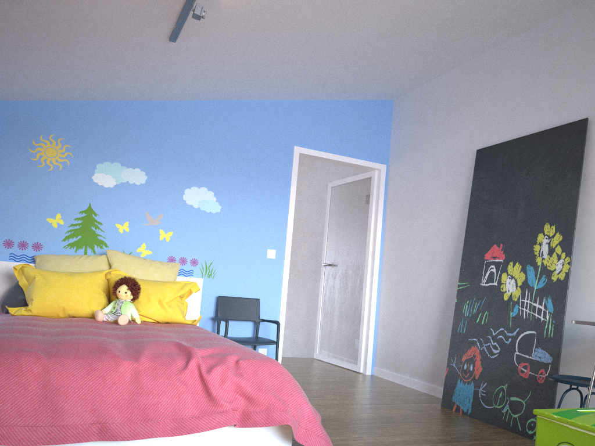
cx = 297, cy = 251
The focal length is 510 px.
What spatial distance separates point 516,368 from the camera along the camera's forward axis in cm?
332

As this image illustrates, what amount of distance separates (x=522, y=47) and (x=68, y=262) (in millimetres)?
3713

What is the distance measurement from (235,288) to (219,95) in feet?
5.55

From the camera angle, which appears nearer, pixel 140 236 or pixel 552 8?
pixel 552 8

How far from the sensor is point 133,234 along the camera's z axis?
4.24 metres

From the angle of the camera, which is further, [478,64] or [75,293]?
[478,64]

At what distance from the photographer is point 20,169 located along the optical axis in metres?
3.92

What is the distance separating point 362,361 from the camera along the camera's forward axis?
5163mm

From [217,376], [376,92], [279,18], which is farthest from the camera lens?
[376,92]

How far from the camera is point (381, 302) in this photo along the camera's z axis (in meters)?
5.15

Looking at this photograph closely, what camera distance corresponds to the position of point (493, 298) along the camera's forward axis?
363cm

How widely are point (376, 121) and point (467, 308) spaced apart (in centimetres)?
230

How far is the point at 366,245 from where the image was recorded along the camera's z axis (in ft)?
17.3

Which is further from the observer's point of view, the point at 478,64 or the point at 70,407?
the point at 478,64

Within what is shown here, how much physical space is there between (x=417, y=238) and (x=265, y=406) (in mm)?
2858

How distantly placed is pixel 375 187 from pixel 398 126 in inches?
25.9

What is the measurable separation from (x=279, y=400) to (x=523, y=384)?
1.79m

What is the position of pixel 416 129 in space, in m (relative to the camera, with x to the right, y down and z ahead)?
(1.14, -1.17, 4.93)

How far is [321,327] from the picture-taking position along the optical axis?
233 inches

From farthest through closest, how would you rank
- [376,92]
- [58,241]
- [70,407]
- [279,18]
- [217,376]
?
[376,92]
[58,241]
[279,18]
[217,376]
[70,407]

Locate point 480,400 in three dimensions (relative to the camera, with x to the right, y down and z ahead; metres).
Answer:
(1.26, 1.03, 3.54)

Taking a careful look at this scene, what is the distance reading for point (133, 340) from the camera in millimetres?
2577

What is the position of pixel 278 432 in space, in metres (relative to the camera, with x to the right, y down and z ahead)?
(-0.09, 0.85, 2.43)
